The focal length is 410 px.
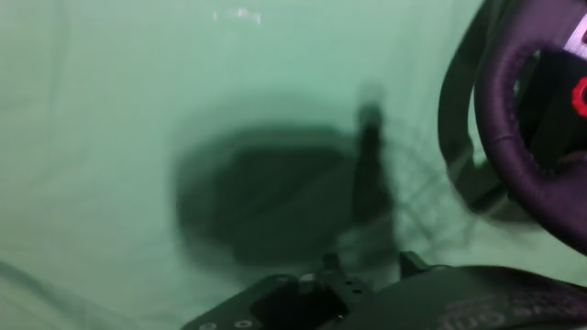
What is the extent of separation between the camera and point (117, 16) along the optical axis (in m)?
0.365

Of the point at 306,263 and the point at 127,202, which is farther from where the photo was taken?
the point at 306,263

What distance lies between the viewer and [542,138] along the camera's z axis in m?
0.396

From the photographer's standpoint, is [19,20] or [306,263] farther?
[306,263]

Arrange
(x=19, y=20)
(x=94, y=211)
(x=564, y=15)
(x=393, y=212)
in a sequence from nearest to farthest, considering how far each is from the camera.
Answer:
(x=564, y=15)
(x=19, y=20)
(x=94, y=211)
(x=393, y=212)

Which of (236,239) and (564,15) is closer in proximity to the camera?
(564,15)

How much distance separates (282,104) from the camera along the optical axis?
0.400 meters

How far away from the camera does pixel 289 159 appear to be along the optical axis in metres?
0.414

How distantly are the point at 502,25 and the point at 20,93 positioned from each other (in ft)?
1.355

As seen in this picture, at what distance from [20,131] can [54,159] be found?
0.123ft

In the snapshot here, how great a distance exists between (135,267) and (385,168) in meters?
0.275

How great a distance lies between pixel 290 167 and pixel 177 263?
153 millimetres

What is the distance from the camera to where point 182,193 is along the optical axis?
410 millimetres

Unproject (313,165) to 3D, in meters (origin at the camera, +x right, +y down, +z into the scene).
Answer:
(0.014, -0.001, 0.418)

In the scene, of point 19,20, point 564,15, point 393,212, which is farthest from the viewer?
point 393,212

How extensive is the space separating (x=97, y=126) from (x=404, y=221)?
321 mm

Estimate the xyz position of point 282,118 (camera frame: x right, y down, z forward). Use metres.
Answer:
(-0.016, -0.047, 0.403)

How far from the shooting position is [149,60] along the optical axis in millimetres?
377

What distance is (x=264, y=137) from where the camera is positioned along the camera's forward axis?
0.406 m

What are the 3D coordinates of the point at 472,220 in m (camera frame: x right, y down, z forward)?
(0.190, 0.059, 0.456)

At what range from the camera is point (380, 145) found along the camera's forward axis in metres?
0.422

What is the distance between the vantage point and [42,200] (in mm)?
395

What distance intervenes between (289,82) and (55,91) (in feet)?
0.690
